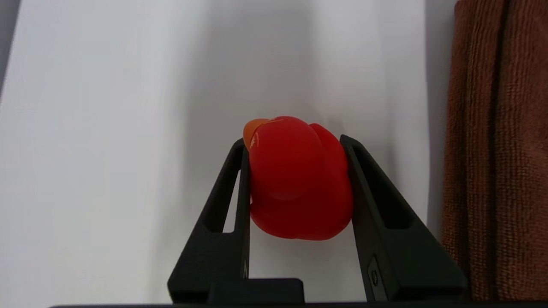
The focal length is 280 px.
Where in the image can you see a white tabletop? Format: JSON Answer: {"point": [107, 149]}
